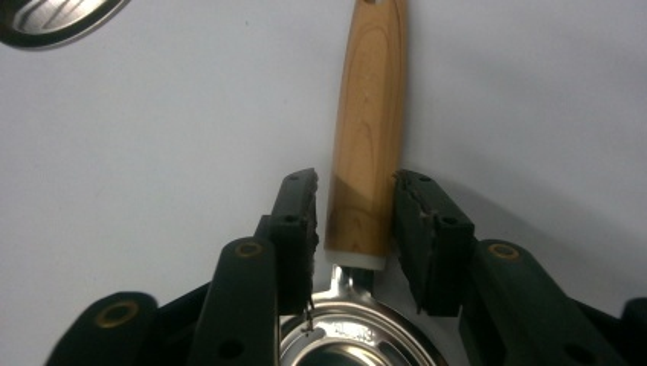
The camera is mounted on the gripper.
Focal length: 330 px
[request] Does the spot at (423, 96) appear closer to the camera than the spot at (418, 261) in this picture? Answer yes or no.
[reply] No
[request] Does the spot at (292, 324) appear closer to the camera than the spot at (72, 116) in this picture? Answer yes or no.
[reply] Yes
[request] Does the spot at (341, 142) appear closer to the camera than the spot at (298, 112) in this picture? Answer yes or no.
[reply] Yes
[request] What's the distance to the spot at (307, 98) from the camera position (m)?
[reply] 0.138 meters
